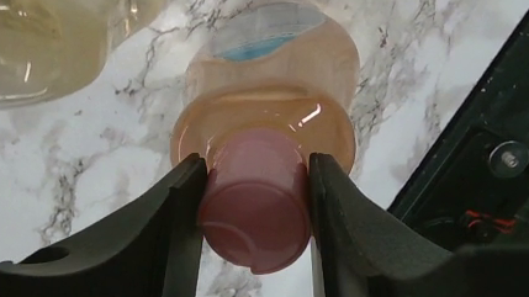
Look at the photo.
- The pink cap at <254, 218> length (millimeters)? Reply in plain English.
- Judging from the image, the pink cap at <254, 218> is about 40 mm long.
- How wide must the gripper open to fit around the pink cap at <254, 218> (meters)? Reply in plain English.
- The width across the pink cap at <254, 218> works out to 0.03 m.
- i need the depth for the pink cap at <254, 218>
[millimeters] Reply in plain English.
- Seen from the camera, the pink cap at <254, 218> lies at a depth of 124 mm.
